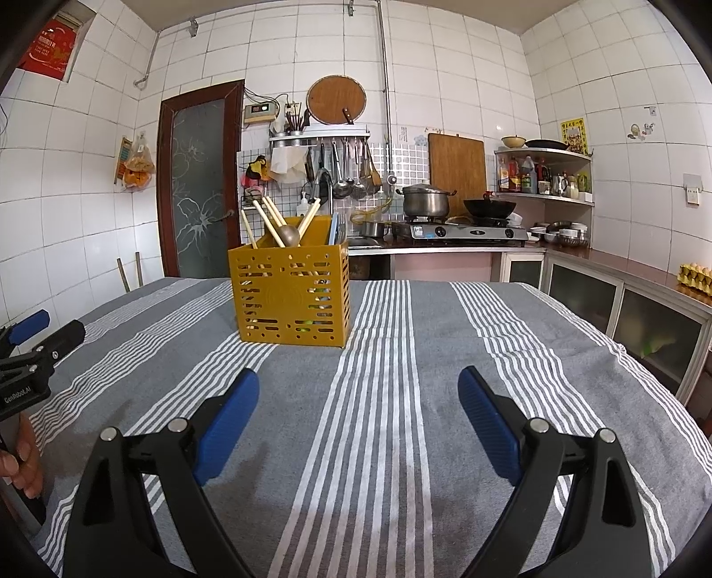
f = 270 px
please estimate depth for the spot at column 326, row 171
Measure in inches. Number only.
57.8
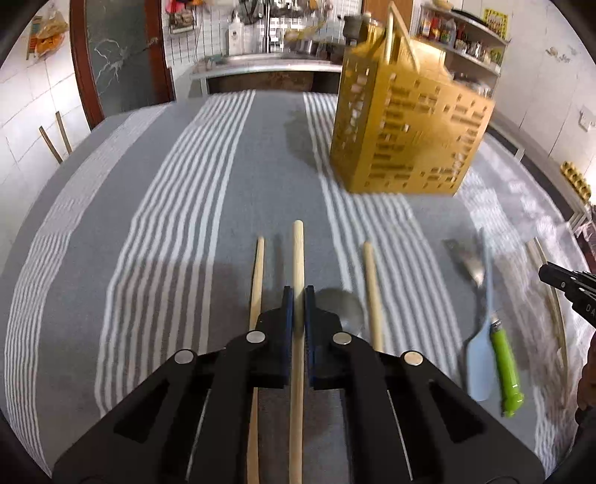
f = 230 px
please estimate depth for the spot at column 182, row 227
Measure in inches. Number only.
6.8
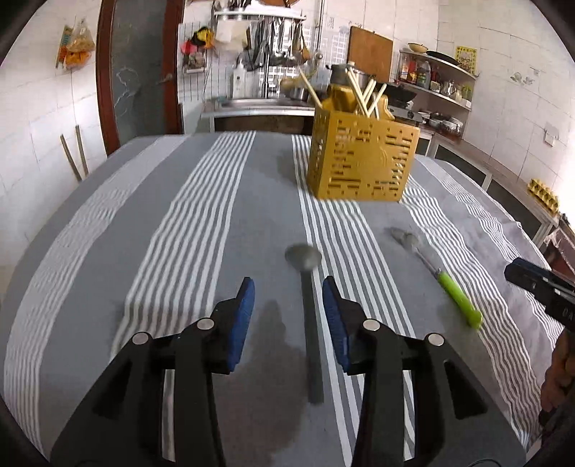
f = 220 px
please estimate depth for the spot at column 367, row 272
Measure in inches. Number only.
8.6
